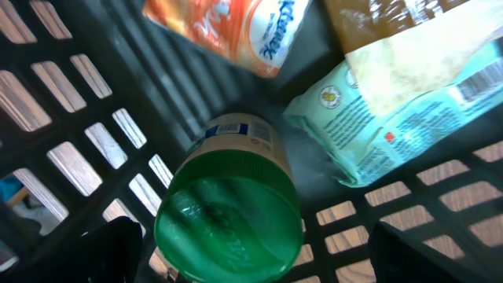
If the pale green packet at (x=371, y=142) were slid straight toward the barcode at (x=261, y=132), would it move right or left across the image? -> Left.
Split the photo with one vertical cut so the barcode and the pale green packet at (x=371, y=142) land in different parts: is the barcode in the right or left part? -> Left.
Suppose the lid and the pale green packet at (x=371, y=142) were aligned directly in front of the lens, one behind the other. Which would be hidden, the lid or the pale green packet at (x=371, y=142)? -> The pale green packet.
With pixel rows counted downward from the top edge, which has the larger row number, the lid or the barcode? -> The lid.
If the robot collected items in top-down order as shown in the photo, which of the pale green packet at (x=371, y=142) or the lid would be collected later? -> The lid.
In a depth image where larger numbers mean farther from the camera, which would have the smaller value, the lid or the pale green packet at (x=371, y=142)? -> The lid.
